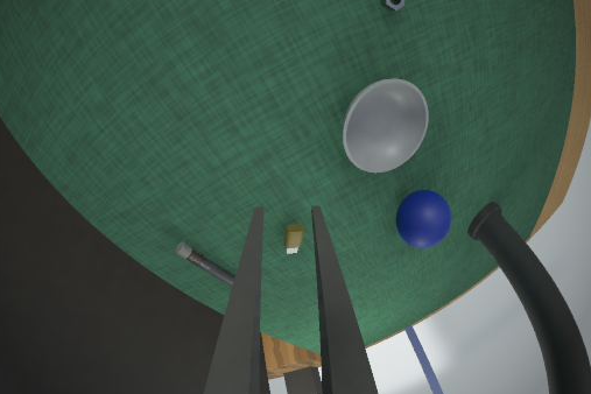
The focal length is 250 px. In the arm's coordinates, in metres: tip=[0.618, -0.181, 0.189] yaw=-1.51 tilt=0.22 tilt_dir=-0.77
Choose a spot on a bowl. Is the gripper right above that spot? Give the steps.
Bowl: at (385, 125)
Where the gripper would land: (270, 143)
Offset right in the image ≈ 0.114 m
Offset up in the image ≈ 0.012 m
Image right, in the arm's axes = (cos(yaw), sin(yaw)) = (cos(-1.51), sin(-1.51)) = (0.061, -0.998)
Image up, in the arm's axes = (-sin(yaw), cos(yaw)) = (0.998, 0.061)
Move = offset right · image right + offset up · image up = 0.114 · (0.061, -0.998) + 0.012 · (0.998, 0.061) = (0.019, -0.113) m
Target = tip + move = (0.618, -0.181) + (0.019, -0.113) = (0.637, -0.294) m
Distance to move = √(0.019² + (-0.113)²) = 0.115 m
Lined up (within 0.02 m)? 0.115 ≥ 0.02, so no
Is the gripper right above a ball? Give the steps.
Ball: at (423, 218)
Where the gripper would land: (270, 143)
Offset right in the image ≈ 0.158 m
Offset up in the image ≈ -0.079 m
Image right, in the arm's axes = (cos(yaw), sin(yaw)) = (cos(-1.51), sin(-1.51)) = (0.061, -0.998)
Image up, in the arm's axes = (-sin(yaw), cos(yaw)) = (0.998, 0.061)
Move = offset right · image right + offset up · image up = 0.158 · (0.061, -0.998) + (-0.079) · (0.998, 0.061) = (-0.069, -0.163) m
Target = tip + move = (0.618, -0.181) + (-0.069, -0.163) = (0.549, -0.344) m
Distance to move = √((-0.069)² + (-0.163)²) = 0.177 m
Lined up (within 0.02 m)? 0.177 ≥ 0.02, so no
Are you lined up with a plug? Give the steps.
Plug: at (293, 238)
Where the gripper would land: (270, 143)
Offset right in the image ≈ 0.017 m
Offset up in the image ≈ -0.113 m
Image right, in the arm's axes = (cos(yaw), sin(yaw)) = (cos(-1.51), sin(-1.51)) = (0.061, -0.998)
Image up, in the arm's axes = (-sin(yaw), cos(yaw)) = (0.998, 0.061)
Move = offset right · image right + offset up · image up = 0.017 · (0.061, -0.998) + (-0.113) · (0.998, 0.061) = (-0.112, -0.024) m
Target = tip + move = (0.618, -0.181) + (-0.112, -0.024) = (0.506, -0.205) m
Distance to move = √((-0.112)² + (-0.024)²) = 0.115 m
Lined up (within 0.02 m)? 0.115 ≥ 0.02, so no
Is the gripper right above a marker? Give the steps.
Marker: at (204, 264)
Where the gripper would land: (270, 143)
Offset right in the image ≈ -0.093 m
Offset up in the image ≈ -0.143 m
Image right, in the arm's axes = (cos(yaw), sin(yaw)) = (cos(-1.51), sin(-1.51)) = (0.061, -0.998)
Image up, in the arm's axes = (-sin(yaw), cos(yaw)) = (0.998, 0.061)
Move = offset right · image right + offset up · image up = -0.093 · (0.061, -0.998) + (-0.143) · (0.998, 0.061) = (-0.148, 0.084) m
Target = tip + move = (0.618, -0.181) + (-0.148, 0.084) = (0.470, -0.097) m
Distance to move = √((-0.148)² + 0.084²) = 0.170 m
Lined up (within 0.02 m)? 0.170 ≥ 0.02, so no
